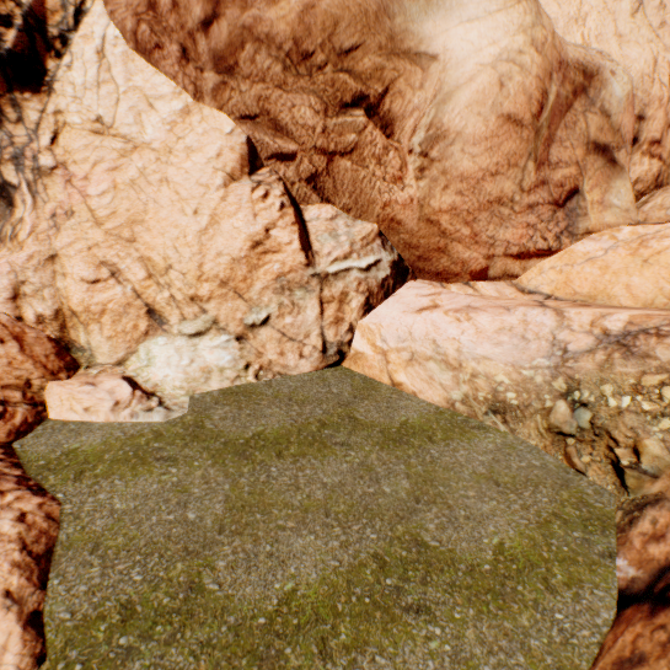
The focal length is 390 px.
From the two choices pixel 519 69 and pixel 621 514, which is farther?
pixel 519 69

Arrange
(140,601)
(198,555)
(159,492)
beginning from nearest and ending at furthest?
1. (140,601)
2. (198,555)
3. (159,492)

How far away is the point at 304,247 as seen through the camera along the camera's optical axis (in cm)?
1013

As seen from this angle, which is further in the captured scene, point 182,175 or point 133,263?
point 182,175

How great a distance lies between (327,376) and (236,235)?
4.09m

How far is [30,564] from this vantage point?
4522 mm

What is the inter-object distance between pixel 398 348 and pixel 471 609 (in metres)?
5.62

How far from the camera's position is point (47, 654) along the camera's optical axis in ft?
12.6

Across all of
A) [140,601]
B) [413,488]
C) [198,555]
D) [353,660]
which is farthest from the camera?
[413,488]

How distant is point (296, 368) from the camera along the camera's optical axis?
9590 millimetres

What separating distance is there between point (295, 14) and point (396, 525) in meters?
11.3

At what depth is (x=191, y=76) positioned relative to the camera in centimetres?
1045

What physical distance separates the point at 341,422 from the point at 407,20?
33.2 ft

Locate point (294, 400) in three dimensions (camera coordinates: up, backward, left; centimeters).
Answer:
(-141, -847, 87)

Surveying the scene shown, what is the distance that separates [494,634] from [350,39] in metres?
11.8

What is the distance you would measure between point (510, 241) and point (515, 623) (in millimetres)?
9522

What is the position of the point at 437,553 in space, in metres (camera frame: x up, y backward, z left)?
(-3.04, -5.42, -1.42)

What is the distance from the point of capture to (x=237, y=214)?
32.1ft

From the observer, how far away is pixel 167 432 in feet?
23.0

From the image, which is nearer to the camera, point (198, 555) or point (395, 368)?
point (198, 555)

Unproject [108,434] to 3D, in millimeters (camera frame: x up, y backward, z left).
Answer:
(-1721, -6812, 3896)

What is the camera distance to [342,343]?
398 inches

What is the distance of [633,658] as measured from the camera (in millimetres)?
3909
